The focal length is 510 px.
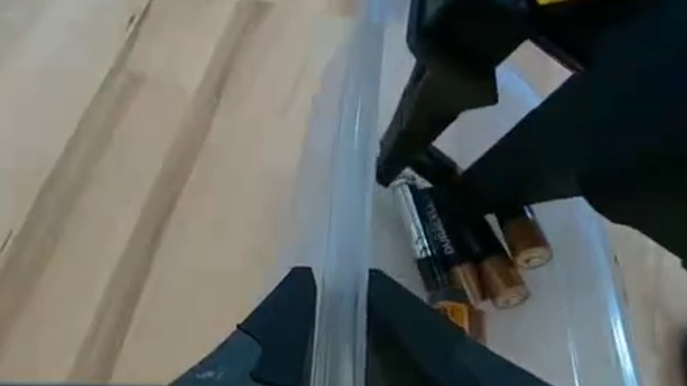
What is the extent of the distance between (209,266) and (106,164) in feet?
0.218

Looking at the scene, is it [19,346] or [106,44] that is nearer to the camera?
[19,346]

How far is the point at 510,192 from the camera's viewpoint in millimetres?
182

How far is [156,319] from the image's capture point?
0.614 ft

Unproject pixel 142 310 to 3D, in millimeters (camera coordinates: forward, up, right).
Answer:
(188, -46, -78)

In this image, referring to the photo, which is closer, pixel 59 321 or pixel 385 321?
pixel 385 321

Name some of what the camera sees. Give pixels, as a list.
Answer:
- clear plastic tub (337, 215)

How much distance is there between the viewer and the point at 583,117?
0.134m

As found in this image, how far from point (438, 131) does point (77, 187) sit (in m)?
0.150

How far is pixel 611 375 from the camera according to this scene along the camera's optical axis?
20.8 cm

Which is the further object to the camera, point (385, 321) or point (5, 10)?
point (5, 10)

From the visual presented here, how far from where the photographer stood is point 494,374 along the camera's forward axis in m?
0.064

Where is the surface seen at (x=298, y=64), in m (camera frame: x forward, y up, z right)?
(0.257, 0.065, -0.024)

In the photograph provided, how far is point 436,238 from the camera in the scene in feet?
0.625

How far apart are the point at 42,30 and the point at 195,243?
0.140 m

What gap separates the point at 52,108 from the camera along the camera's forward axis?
219 mm

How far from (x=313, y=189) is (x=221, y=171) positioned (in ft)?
0.137

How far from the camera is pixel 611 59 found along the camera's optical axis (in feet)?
0.414
